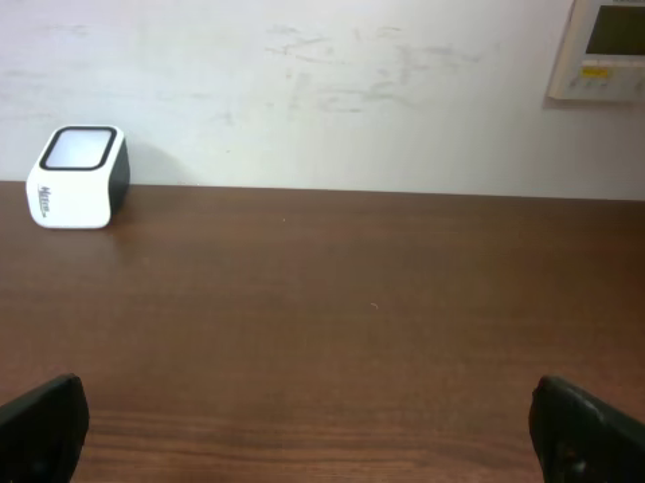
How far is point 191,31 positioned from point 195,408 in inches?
17.60

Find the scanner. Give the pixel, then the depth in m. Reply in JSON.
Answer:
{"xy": [78, 176], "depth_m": 0.469}

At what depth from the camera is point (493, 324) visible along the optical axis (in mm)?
392

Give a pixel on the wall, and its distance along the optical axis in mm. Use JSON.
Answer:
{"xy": [321, 81], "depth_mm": 566}

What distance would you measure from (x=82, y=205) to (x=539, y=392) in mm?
502

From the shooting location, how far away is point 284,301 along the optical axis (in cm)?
40.0

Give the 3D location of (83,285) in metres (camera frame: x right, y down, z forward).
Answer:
(-0.225, 0.041, 0.400)

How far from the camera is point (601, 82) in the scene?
0.585 metres

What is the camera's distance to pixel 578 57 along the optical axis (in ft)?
1.861

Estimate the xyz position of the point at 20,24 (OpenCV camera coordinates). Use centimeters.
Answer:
(-36.8, -26.5, 50.8)

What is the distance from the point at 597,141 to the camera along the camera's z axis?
2.070ft

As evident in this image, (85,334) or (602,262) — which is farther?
(602,262)

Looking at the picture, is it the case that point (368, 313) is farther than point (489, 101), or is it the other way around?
point (489, 101)

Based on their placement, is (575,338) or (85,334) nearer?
(85,334)

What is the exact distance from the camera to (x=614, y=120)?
2.024 feet

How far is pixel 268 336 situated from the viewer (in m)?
0.358

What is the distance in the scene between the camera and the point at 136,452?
0.258m

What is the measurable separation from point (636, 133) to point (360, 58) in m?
0.408

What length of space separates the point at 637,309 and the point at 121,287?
491 mm
